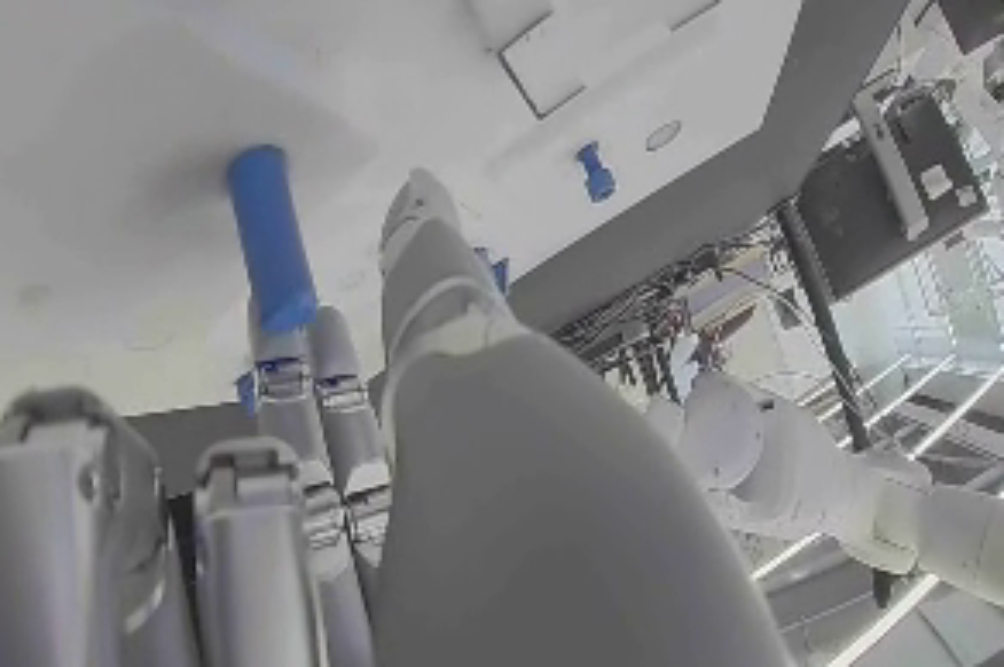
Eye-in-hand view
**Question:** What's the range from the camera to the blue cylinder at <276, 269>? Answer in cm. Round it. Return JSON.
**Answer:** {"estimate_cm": 11}

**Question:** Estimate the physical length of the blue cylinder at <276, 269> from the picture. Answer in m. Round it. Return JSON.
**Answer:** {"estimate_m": 0.04}

